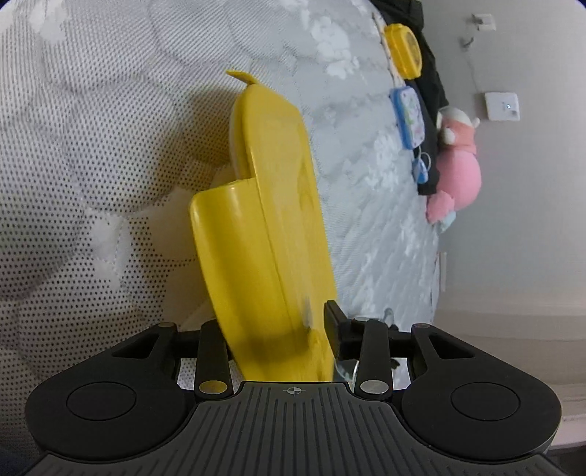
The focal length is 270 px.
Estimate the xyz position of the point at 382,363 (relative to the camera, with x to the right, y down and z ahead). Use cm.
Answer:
(2.6, 3.6, 7.2)

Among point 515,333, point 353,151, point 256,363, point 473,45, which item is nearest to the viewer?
point 256,363

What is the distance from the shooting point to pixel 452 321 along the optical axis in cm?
144.8

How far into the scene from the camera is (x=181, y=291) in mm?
151

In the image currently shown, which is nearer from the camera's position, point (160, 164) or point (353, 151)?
point (160, 164)

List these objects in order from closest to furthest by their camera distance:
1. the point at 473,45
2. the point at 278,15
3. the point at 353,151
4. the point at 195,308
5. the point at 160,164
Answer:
1. the point at 160,164
2. the point at 195,308
3. the point at 278,15
4. the point at 353,151
5. the point at 473,45

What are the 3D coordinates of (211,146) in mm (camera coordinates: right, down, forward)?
(-54, -61, 165)

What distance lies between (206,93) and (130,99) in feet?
0.184

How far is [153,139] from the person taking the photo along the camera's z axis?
0.426ft

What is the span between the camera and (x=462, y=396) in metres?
0.050

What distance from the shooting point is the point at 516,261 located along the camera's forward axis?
1098 mm

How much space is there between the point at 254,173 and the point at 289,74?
185 millimetres

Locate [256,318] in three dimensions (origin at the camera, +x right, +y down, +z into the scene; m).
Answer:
(-0.014, 0.029, 0.097)

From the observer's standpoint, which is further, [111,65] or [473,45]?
[473,45]

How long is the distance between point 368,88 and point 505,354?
190.8 cm

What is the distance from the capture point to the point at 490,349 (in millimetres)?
1377

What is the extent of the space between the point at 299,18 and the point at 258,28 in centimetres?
8.9

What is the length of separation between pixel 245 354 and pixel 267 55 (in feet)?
0.763

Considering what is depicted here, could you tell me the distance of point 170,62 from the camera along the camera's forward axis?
13.0 centimetres

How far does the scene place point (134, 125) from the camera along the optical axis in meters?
0.119

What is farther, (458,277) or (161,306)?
(458,277)

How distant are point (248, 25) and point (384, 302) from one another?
1.614ft

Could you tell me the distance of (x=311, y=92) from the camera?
26.2 centimetres
